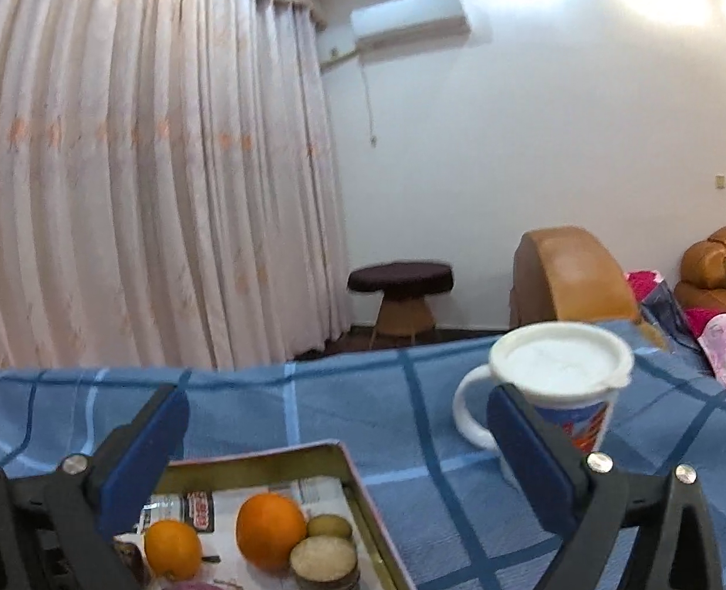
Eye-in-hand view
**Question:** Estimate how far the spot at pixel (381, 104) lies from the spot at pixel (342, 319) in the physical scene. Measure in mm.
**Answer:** about 1578 millimetres

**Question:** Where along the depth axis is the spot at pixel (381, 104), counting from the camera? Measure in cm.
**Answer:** about 228.6 centimetres

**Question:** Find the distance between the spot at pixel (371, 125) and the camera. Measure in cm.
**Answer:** about 235.9 centimetres

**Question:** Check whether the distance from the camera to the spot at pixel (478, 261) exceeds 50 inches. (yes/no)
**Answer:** yes

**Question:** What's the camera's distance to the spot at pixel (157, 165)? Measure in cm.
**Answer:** about 114.9 centimetres

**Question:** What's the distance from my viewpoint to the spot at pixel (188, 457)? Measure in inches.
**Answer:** about 10.2 inches

